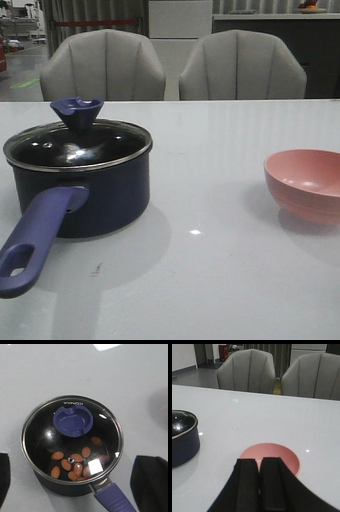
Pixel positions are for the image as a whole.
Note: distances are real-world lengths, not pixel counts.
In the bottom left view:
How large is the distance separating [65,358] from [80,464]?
12.91 inches

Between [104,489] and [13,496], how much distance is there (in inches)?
6.69

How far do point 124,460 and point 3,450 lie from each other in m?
0.241

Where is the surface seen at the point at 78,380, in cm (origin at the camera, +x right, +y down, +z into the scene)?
(-1.3, -12.0, 57.1)

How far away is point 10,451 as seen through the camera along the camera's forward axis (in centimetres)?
45.5

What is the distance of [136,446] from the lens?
0.481 meters

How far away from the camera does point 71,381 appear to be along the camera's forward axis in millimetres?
568

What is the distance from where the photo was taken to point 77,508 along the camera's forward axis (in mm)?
408

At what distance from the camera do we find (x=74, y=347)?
636 mm

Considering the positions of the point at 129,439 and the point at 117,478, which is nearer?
the point at 117,478

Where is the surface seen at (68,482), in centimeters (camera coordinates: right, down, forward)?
(-2.3, 8.1, 34.3)

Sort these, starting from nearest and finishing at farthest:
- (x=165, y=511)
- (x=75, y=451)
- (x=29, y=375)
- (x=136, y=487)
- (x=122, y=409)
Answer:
(x=165, y=511) → (x=136, y=487) → (x=75, y=451) → (x=122, y=409) → (x=29, y=375)

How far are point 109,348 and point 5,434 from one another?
1.226 feet

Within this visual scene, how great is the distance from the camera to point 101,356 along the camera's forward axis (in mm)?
620

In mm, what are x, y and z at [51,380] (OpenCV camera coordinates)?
(-80, -119, 565)

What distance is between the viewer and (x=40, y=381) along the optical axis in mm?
562

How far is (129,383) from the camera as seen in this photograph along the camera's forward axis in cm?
57.2

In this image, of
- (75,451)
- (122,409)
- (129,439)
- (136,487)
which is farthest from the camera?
(122,409)

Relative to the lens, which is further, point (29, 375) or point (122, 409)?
point (29, 375)

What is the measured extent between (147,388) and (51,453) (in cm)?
29.5

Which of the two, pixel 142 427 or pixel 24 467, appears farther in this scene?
pixel 142 427

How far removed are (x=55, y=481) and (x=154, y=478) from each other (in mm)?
266

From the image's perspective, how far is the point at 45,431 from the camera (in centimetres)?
42.8
